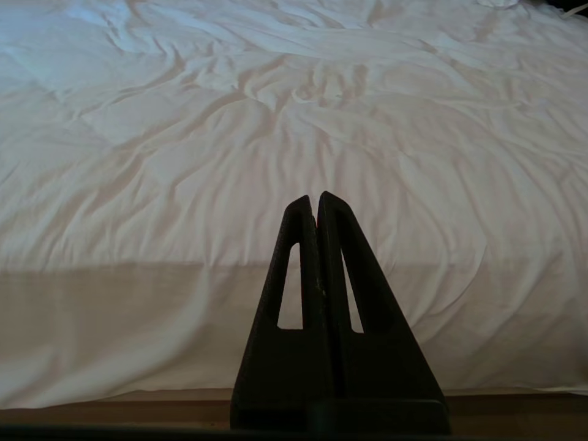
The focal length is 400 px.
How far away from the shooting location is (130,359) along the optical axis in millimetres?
442

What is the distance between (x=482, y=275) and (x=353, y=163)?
0.183 meters

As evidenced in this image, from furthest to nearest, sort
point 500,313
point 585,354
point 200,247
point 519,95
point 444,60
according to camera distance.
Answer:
1. point 444,60
2. point 519,95
3. point 585,354
4. point 500,313
5. point 200,247

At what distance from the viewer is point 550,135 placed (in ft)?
1.774

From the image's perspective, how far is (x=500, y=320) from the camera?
0.431 meters

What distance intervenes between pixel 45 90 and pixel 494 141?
2.004ft

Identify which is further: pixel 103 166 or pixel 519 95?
pixel 519 95

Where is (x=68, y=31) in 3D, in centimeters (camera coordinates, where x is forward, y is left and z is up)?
(70.9, 41.2, 34.5)

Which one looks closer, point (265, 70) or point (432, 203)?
point (432, 203)

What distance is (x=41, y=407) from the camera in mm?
473

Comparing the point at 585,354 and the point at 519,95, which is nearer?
the point at 585,354

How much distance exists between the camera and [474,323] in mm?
433

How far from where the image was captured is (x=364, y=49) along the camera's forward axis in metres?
0.729

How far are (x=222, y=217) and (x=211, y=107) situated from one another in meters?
0.206

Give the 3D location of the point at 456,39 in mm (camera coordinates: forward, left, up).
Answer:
(804, -321, 361)

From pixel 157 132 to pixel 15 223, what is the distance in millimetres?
186

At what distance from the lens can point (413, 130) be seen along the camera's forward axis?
0.529 metres

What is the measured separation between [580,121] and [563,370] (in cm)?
33.9

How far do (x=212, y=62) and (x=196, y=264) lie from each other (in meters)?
0.401

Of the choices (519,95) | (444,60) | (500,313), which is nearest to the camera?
(500,313)

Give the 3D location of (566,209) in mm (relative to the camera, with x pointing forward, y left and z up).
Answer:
(435, -293, 12)

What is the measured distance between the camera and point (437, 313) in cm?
42.5

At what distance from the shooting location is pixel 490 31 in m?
0.861
